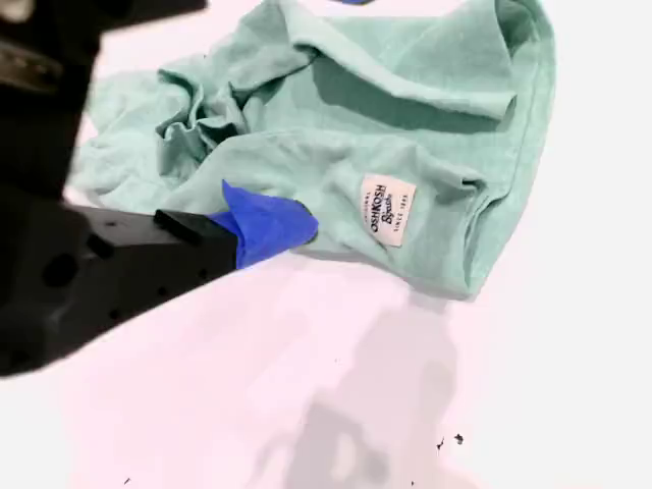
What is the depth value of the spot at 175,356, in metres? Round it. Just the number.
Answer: 0.22
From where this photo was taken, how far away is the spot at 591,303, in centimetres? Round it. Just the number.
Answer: 14
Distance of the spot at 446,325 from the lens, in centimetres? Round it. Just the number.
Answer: 16
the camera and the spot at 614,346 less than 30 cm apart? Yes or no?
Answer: Yes.
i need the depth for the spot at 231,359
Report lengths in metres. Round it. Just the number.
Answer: 0.21
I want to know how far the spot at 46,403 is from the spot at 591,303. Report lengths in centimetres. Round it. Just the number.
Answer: 32
